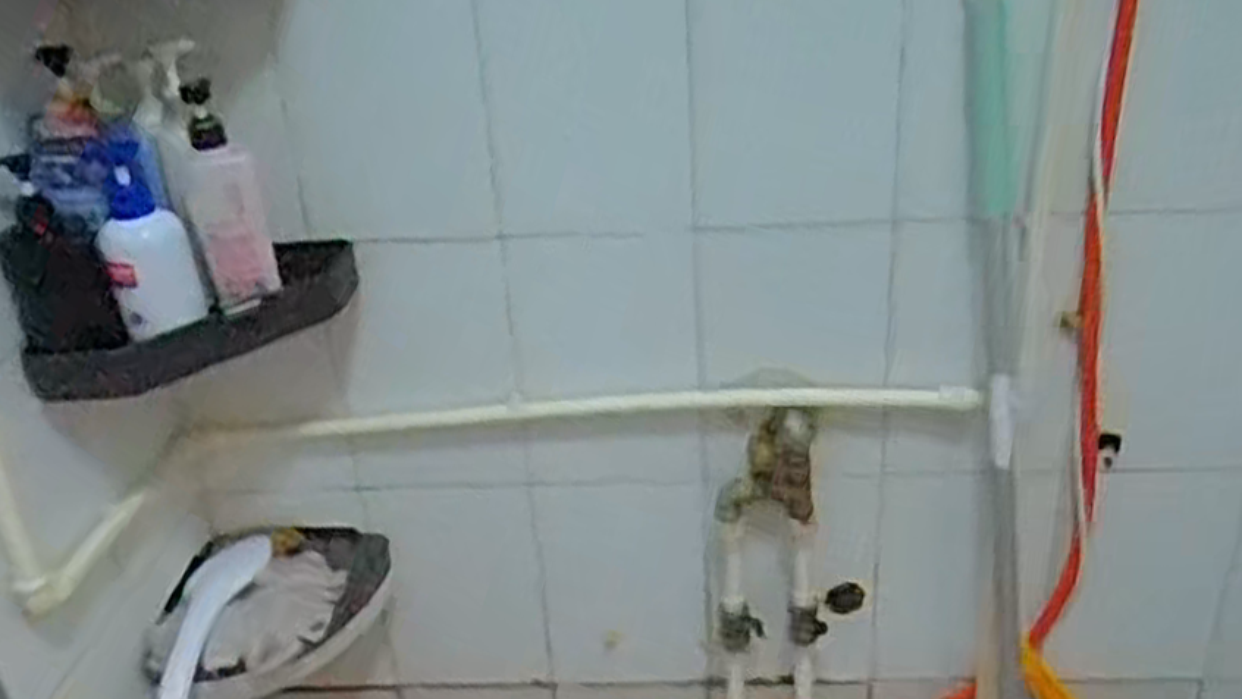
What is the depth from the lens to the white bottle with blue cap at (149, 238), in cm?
92.8
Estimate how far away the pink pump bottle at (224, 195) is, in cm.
95.4
